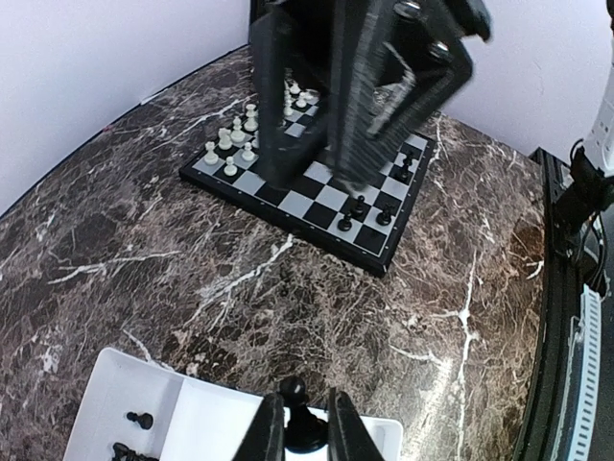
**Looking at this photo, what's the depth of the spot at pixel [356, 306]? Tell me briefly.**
Somewhere near 13.0 inches.

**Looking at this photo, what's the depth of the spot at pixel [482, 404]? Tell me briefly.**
Somewhere near 10.6 inches.

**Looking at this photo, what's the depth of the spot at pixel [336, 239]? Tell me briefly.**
Somewhere near 14.1 inches.

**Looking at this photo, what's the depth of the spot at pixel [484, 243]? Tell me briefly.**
Somewhere near 15.6 inches.

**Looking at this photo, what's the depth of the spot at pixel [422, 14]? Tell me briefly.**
Somewhere near 3.6 inches.

